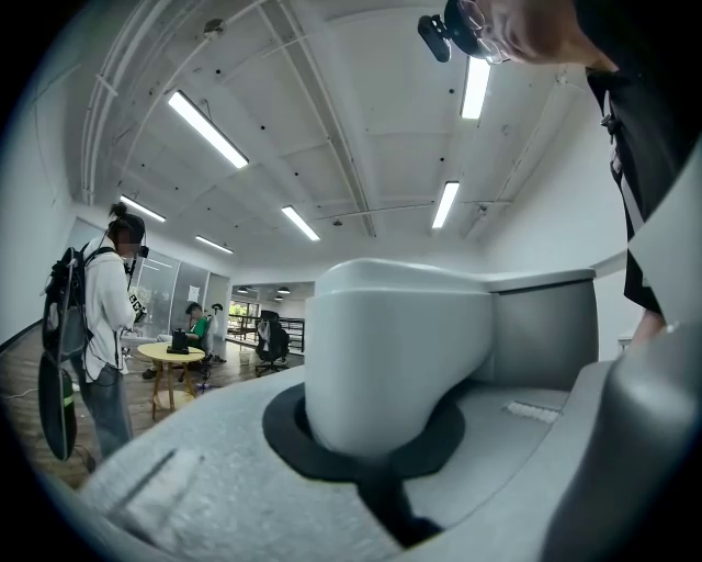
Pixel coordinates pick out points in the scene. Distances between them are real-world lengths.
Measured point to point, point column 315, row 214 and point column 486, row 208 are 3373 millimetres apart.
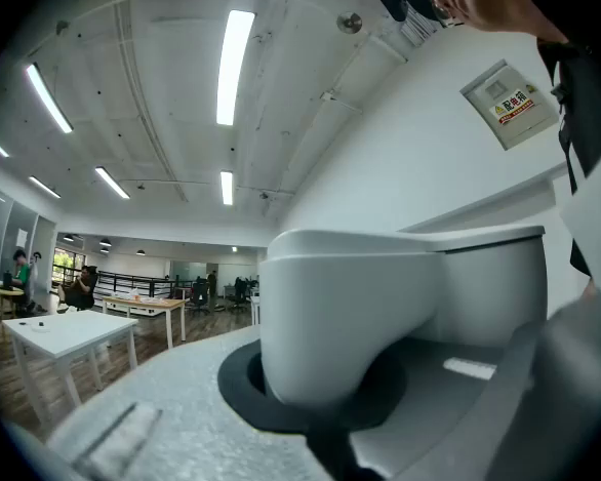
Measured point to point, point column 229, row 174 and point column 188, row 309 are 4433 millimetres apart.
